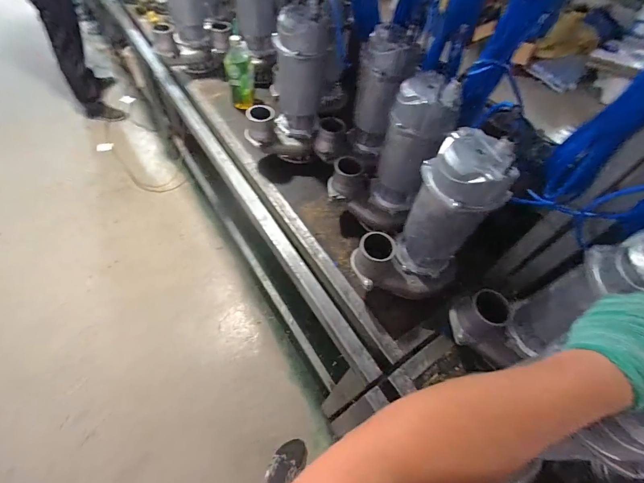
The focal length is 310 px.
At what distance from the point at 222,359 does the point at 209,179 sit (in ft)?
3.03

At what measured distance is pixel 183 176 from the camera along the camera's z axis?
1935 millimetres

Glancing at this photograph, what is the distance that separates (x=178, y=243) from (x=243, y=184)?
982 millimetres

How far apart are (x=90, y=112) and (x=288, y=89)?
6.603 feet

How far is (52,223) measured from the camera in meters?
1.86

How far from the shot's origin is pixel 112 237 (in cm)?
180.3

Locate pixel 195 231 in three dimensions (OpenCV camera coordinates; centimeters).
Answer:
(-69.3, -5.6, 172.4)

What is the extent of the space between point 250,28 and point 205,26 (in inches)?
7.19

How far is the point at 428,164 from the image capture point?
1.796 ft

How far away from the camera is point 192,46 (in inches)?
47.55

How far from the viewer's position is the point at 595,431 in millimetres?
322

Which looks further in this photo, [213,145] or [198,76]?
[198,76]

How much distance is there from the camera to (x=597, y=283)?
45.6 centimetres

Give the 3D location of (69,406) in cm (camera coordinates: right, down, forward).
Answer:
(-113.8, 74.3, 141.6)

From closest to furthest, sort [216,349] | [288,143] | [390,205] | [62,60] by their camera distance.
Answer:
[390,205] < [288,143] < [216,349] < [62,60]

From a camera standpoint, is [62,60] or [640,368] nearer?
[640,368]

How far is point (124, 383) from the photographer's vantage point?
4.744 feet

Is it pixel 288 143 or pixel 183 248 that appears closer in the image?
pixel 288 143

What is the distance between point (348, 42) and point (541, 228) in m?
0.72

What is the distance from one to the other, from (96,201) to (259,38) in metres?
1.43

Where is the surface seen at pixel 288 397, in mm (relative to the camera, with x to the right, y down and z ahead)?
(-145, 673, 1356)

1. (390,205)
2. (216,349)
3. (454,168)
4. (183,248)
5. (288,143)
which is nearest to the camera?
(454,168)

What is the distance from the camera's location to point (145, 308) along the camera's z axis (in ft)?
5.28
